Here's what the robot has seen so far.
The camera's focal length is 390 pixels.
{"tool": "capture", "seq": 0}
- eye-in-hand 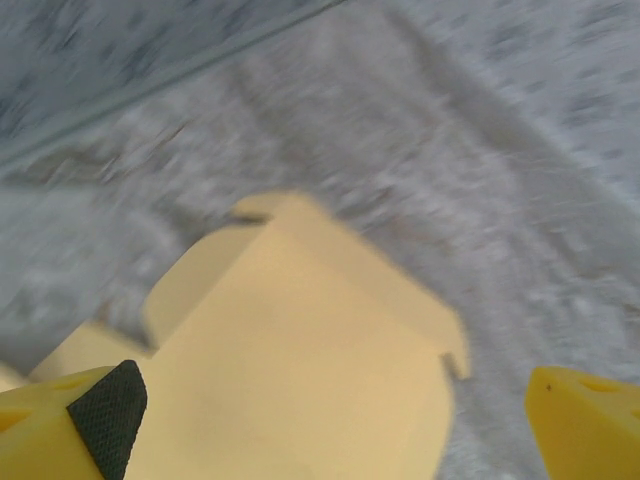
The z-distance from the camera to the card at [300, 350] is 9.7in.
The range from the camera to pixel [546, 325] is 12.6in.
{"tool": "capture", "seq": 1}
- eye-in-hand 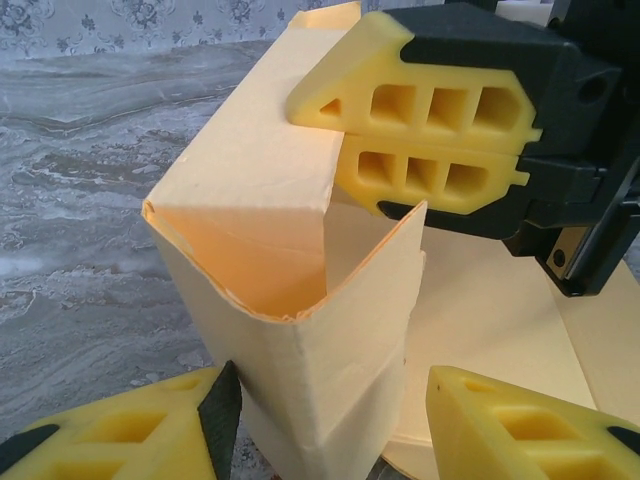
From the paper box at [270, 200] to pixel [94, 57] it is 15.3in.
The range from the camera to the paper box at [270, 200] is 3.1in.
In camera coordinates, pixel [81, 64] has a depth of 13.8in.
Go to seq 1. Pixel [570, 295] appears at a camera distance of 5.1in.
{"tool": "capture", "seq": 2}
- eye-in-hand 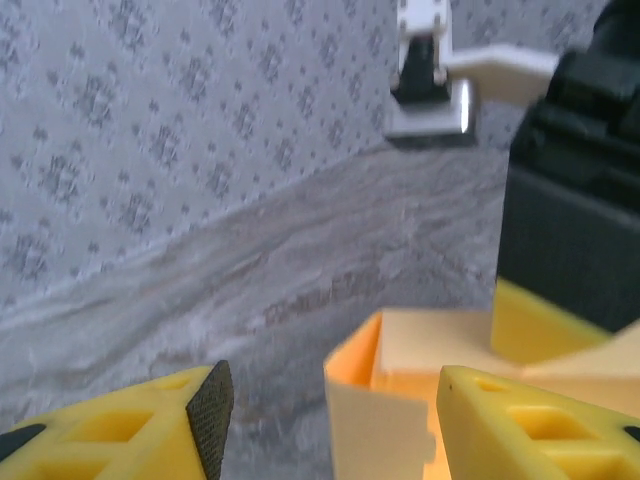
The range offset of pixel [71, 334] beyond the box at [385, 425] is 7.7in.
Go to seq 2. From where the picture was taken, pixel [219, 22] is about 18.4in away.
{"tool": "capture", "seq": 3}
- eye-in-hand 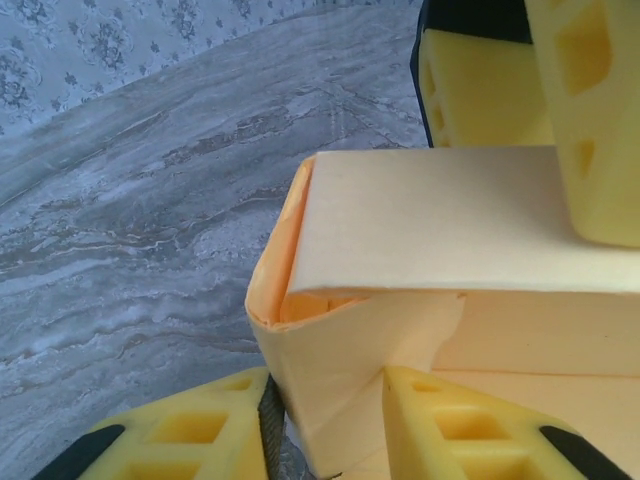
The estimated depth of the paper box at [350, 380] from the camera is 3.1in.
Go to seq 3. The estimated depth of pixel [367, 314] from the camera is 2.7in.
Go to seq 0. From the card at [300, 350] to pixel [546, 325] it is 8.3in.
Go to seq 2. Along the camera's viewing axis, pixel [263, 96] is 21.3in out.
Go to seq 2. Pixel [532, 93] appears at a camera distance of 5.8in.
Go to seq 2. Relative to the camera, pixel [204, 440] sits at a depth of 3.0in.
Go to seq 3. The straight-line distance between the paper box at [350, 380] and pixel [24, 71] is 19.5in.
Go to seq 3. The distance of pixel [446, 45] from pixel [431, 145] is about 1.2in.
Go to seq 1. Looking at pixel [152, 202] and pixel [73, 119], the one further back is pixel [73, 119].
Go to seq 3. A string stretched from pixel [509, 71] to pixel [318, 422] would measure 4.1in.
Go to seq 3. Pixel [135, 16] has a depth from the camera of 18.6in.
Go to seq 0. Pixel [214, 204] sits 10.6in from the camera.
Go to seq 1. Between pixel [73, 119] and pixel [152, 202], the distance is 10.4in.
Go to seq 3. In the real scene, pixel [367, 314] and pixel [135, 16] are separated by 21.6in, point to point.
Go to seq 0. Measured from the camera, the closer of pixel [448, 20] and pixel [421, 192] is pixel [421, 192].
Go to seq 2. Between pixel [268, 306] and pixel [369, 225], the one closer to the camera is pixel [268, 306].
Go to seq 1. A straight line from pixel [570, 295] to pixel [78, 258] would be 8.4in long.
